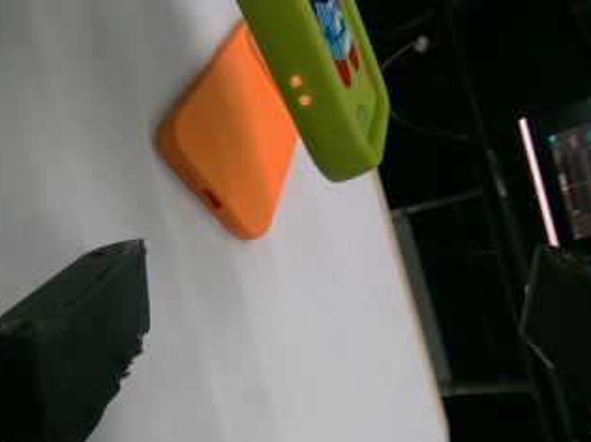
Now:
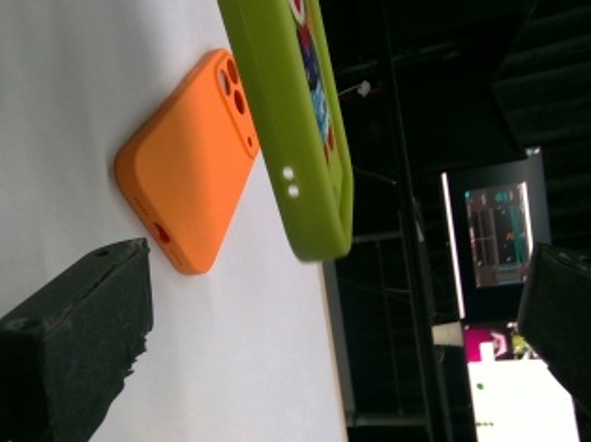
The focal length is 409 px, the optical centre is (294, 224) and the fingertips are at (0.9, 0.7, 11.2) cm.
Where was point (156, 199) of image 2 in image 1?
[202, 165]
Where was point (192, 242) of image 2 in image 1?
[245, 206]
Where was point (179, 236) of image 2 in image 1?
[230, 201]
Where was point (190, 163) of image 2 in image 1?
[233, 129]
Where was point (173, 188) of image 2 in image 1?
[219, 154]
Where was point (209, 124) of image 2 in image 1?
[248, 89]
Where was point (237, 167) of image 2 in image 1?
[284, 129]
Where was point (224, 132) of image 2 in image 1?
[265, 95]
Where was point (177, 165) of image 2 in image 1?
[219, 132]
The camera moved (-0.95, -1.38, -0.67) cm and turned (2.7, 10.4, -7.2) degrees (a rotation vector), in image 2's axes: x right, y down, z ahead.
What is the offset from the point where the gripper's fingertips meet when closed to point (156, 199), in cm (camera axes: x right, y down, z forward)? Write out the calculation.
Match in image 1: (202, 165)
Lens distortion: small
Corrected for the turn = (202, 165) rotated by (-2.7, -10.4, 7.2) degrees = (128, 165)
Parallax in y = 165 - 199 = -34 px
Pixels from centre = 165 - 224 = -59 px
Depth = (focal length · move down - pixels from centre · move ahead) / parallax = (409 · (-1.38) - (-59) · (-0.67)) / (-34) = (-564.42 - 39.53) / (-34) = -603.95 / (-34) = 17.8 cm
Right of the camera = (x - centre x) · depth / focal length = (156 - 294) · 17.8 / 409 = -6.0 cm
Down from the camera = (y - centre y) · depth / focal length = (199 - 224) · 17.8 / 409 = -1.1 cm
Offset = (right, down, depth) - fingertips = (-6.0, -1.1, 17.8) - (0.9, 0.7, 11.2) = (-6.9, -1.8, 6.6) cm
Between the fingers? no
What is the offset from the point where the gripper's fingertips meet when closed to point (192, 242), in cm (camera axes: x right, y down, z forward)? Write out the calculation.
Match in image 1: (245, 206)
Lens distortion: small
Corrected for the turn = (245, 206) rotated by (-2.7, -10.4, 7.2) degrees = (169, 214)
Parallax in y = 214 - 242 = -28 px
Pixels from centre = 214 - 224 = -10 px
Depth = (focal length · move down - pixels from centre · move ahead) / parallax = (409 · (-1.38) - (-10) · (-0.67)) / (-28) = (-564.42 - 6.7) / (-28) = -571.12 / (-28) = 20.4 cm
Right of the camera = (x - centre x) · depth / focal length = (192 - 294) · 20.4 / 409 = -5.1 cm
Down from the camera = (y - centre y) · depth / focal length = (242 - 224) · 20.4 / 409 = 0.9 cm
Offset = (right, down, depth) - fingertips = (-5.1, 0.9, 20.4) - (0.9, 0.7, 11.2) = (-6.0, 0.2, 9.2) cm
Between the fingers? no
